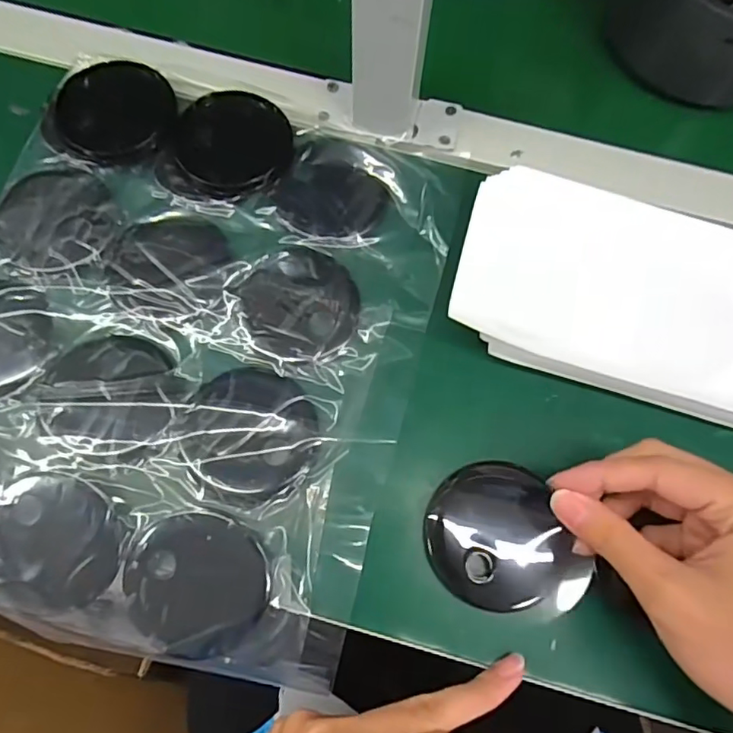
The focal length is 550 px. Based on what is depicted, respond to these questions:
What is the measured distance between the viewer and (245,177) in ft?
1.18

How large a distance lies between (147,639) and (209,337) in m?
0.17

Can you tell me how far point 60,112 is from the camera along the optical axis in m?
0.36

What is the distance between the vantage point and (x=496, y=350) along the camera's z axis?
32.8 centimetres

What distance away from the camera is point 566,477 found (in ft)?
0.90

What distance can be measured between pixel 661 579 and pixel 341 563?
0.511 feet

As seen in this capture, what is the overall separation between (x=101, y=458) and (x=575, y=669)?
0.913ft

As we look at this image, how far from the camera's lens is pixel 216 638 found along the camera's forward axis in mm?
285

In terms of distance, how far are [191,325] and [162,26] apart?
28.49 inches

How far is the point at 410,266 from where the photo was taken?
0.35 metres

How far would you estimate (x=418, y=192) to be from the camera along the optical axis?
0.36 meters

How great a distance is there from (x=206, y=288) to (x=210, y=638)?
0.642 feet

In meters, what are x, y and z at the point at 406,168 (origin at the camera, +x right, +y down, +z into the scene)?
(0.026, -0.131, 0.363)

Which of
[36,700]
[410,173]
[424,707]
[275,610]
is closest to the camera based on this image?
[424,707]

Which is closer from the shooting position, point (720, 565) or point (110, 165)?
point (720, 565)

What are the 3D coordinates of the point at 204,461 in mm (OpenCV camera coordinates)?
(-88, 52, 299)

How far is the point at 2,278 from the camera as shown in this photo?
13.12 inches

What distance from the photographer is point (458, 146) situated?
0.38 m

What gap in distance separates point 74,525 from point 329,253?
21.1 cm

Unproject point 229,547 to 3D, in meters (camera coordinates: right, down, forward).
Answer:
(-0.072, 0.095, 0.289)

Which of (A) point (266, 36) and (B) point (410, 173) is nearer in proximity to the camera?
(B) point (410, 173)

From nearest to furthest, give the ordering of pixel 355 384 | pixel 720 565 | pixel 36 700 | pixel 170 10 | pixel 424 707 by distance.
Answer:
pixel 720 565 → pixel 424 707 → pixel 355 384 → pixel 36 700 → pixel 170 10

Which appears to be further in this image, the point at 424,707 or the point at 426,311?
the point at 426,311
